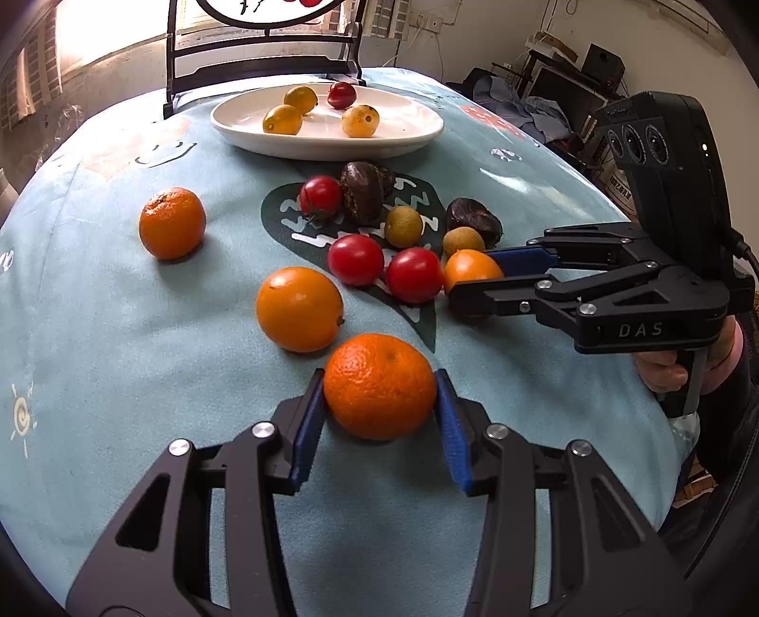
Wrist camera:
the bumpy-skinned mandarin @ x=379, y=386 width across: 4 centimetres
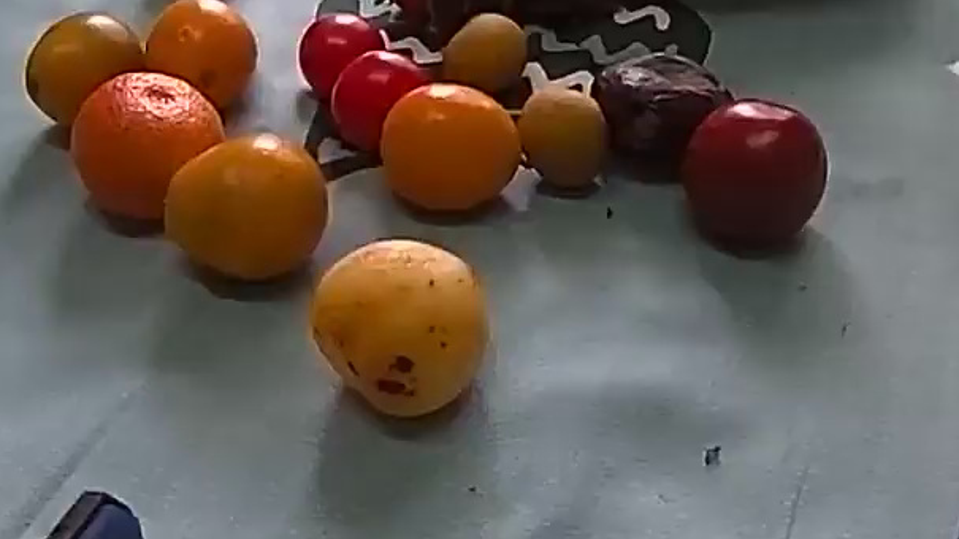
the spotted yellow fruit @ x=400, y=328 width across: 4 centimetres
